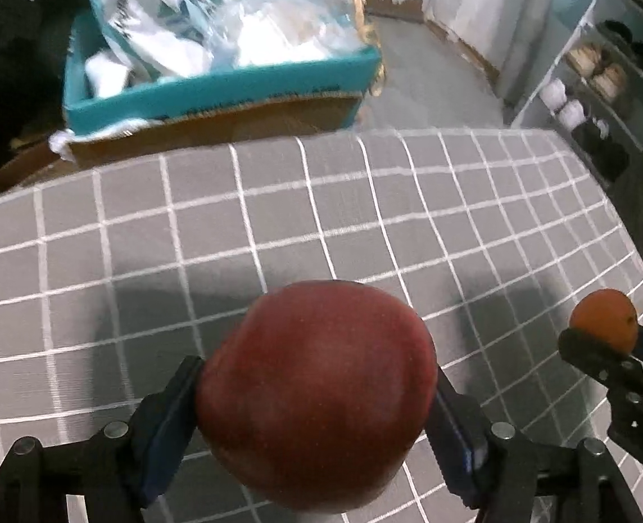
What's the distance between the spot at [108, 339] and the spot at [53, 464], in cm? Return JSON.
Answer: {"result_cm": 10.4}
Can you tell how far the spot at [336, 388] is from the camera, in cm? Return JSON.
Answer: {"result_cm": 7.0}
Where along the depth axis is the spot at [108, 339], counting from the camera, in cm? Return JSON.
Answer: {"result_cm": 14.8}
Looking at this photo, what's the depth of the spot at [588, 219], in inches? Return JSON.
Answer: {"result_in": 10.8}
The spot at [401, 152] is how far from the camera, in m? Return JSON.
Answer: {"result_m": 0.233}
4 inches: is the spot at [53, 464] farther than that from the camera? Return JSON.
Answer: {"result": false}
